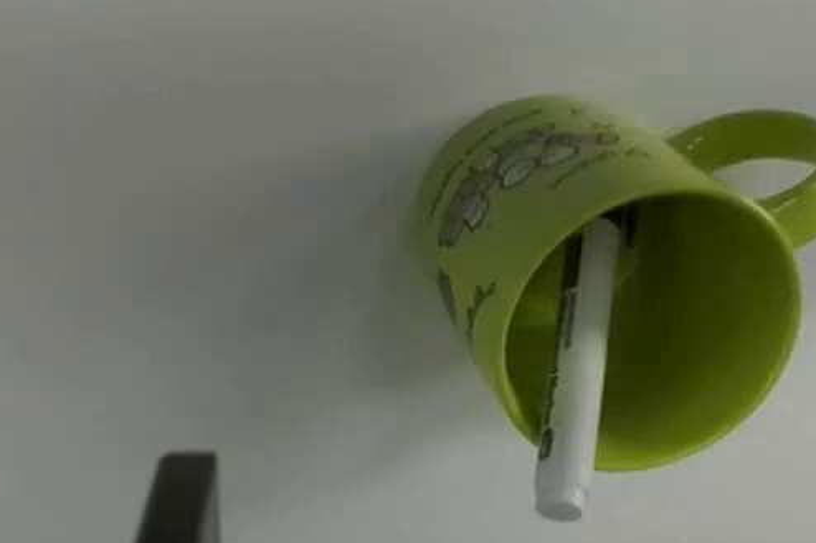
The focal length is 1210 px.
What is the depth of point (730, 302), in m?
0.35
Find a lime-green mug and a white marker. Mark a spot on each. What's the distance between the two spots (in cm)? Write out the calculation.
Lime-green mug: at (549, 164), depth ≈ 33.0 cm
White marker: at (600, 283), depth ≈ 34.0 cm
Gap in the image plane ≈ 3.6 cm
Depth gap = 34.0 − 33.0 = 1.0 cm
Total distance = √(gap in the image plane² + depth gap²) = √(3.6² + 1.0²) = 3.7 cm
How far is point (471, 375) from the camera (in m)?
0.43
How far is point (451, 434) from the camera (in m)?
0.44
